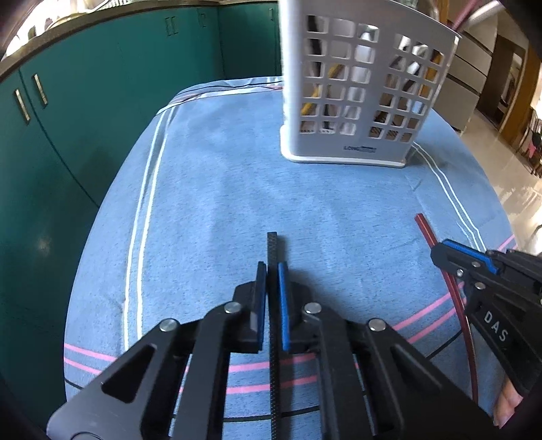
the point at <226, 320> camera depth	69 mm
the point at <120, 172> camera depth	192 mm
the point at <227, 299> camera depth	120 mm
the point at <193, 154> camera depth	200 mm
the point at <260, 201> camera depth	166 mm
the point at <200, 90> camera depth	295 mm
